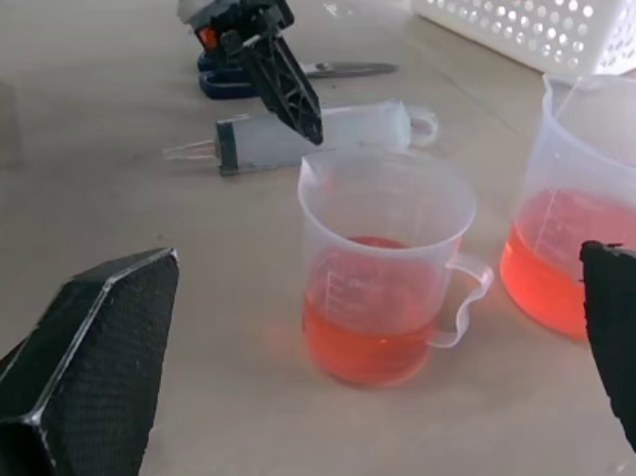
1. please estimate depth for the point at (307, 189)
(Unit: cm) Number only.
25.6
2. In the actual world, the point at (462, 185) is how far from the point at (169, 143)? (Unit: cm) Number only.
23.2
3. Between the point at (307, 189) and the point at (49, 398), how far is it? (Unit: cm) Number only.
20.0
